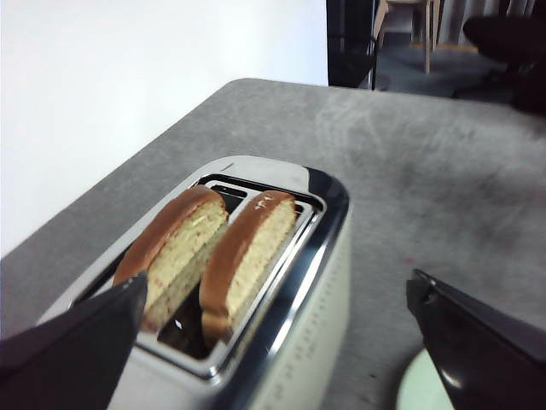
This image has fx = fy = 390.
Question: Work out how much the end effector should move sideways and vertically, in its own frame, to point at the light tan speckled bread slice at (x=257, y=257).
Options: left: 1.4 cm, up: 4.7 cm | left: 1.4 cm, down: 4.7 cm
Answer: left: 1.4 cm, down: 4.7 cm

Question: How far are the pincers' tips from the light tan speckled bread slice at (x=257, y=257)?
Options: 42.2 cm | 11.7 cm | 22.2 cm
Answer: 11.7 cm

